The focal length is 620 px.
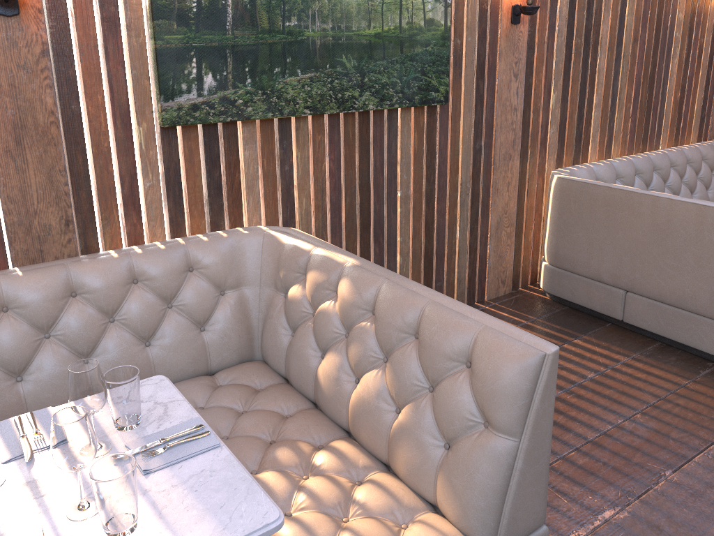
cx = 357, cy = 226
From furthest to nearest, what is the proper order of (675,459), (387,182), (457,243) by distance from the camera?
(457,243) > (387,182) > (675,459)

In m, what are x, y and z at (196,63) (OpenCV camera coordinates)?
(-0.69, -0.70, 2.64)

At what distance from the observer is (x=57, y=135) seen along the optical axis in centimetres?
245

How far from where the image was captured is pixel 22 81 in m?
2.34

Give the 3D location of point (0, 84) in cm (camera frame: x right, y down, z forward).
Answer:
(-133, -53, 230)

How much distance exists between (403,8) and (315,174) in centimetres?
97

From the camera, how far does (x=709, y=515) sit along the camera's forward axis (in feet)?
7.43

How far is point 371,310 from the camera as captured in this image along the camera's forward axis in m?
2.26

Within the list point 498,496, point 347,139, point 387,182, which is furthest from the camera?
point 387,182

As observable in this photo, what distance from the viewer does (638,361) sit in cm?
338

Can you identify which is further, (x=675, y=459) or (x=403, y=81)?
(x=403, y=81)

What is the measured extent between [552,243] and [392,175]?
4.29 ft

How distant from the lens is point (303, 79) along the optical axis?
296 centimetres

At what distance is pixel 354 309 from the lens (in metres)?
2.28

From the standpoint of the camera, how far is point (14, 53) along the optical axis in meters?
2.30

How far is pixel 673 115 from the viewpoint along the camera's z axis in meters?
5.07

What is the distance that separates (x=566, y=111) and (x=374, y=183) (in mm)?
1676

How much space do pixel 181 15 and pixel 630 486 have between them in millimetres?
2620

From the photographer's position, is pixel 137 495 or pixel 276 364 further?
pixel 276 364

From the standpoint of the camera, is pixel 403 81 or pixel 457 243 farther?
pixel 457 243

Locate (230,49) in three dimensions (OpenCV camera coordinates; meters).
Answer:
(-0.56, -0.78, 2.71)

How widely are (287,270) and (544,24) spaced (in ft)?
8.06

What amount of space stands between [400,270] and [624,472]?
1.62m
